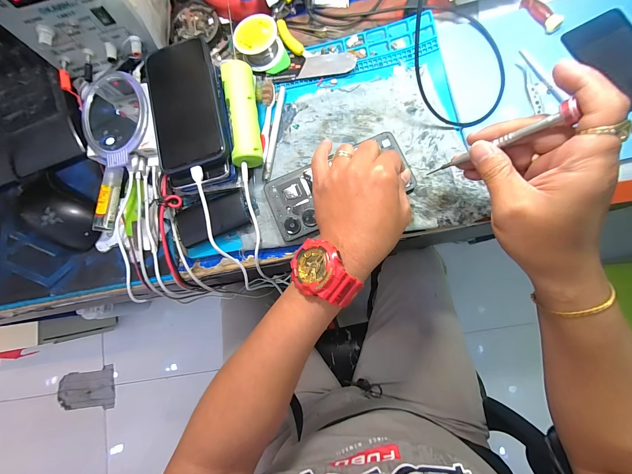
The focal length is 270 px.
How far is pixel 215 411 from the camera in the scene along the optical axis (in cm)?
24.7

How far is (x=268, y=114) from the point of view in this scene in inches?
13.63

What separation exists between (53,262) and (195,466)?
0.32 meters

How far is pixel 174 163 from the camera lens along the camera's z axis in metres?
0.34

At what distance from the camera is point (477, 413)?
457mm

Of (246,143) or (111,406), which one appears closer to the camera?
(246,143)

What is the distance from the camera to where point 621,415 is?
0.23 m

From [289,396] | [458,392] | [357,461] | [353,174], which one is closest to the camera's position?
[353,174]

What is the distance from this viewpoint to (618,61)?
12.13 inches

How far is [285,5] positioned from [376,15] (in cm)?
12.1

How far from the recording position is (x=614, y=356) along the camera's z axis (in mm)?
223

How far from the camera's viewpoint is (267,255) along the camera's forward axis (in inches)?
13.21

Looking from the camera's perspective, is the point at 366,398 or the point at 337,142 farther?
the point at 366,398

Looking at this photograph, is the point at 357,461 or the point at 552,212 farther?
the point at 357,461

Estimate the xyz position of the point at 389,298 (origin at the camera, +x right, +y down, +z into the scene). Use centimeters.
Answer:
(15.7, 13.1, 58.0)

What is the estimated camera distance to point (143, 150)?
1.087 feet

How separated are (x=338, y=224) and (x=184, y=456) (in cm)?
25.2

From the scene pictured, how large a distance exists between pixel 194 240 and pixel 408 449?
344 millimetres

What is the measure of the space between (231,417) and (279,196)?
0.23 metres

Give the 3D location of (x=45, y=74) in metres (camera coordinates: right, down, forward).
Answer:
(-0.363, -0.217, 0.363)

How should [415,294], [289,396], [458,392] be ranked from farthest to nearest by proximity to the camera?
[415,294] → [458,392] → [289,396]

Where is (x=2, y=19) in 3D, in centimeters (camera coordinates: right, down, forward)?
(-35.1, -24.3, 30.3)

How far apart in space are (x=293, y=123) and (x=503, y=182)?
242 millimetres
